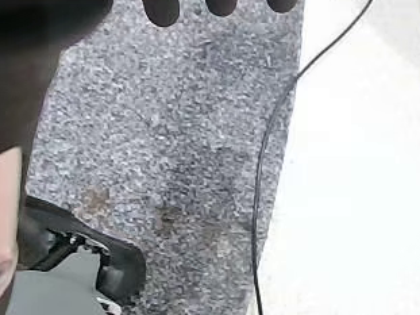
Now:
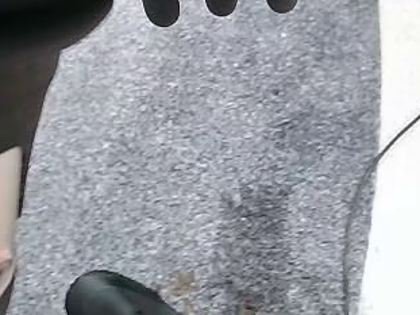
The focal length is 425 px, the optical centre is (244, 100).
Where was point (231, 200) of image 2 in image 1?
[149, 120]
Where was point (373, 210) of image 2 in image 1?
[290, 125]
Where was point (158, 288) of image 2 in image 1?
[71, 207]
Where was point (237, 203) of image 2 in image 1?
[155, 122]
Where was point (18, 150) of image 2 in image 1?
on the gripper
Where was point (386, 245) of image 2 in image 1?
[301, 158]
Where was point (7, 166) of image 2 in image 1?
on the gripper
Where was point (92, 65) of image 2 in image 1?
out of view
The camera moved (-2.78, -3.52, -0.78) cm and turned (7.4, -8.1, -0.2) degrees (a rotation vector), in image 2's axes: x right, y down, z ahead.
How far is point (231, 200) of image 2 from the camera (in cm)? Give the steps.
In image 1: (149, 120)
Lens distortion: small
Without the rotation = (149, 120) rotated by (-7.4, 8.1, 0.2) degrees = (210, 174)
Parallax in y = 174 − 200 = -26 px
Pixels from centre = 174 − 100 = 74 px
Depth = (focal length × move down − pixels from centre × move ahead) ÷ parallax = (425 × (-3.52) − 74 × (-0.78)) ÷ (-26) = (-1496 − (-57.72)) ÷ (-26) = -1438.28 ÷ (-26) = 55.3 cm
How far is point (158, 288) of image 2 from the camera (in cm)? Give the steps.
In image 1: (71, 207)
Lens distortion: small
Without the rotation = (71, 207) rotated by (-7.4, 8.1, 0.2) degrees = (132, 261)
Parallax in y = 261 − 288 = -27 px
Pixels from centre = 261 − 100 = 161 px
Depth = (focal length × move down − pixels from centre × move ahead) ÷ parallax = (425 × (-3.52) − 161 × (-0.78)) ÷ (-27) = (-1496 − (-125.58)) ÷ (-27) = -1370.42 ÷ (-27) = 50.8 cm
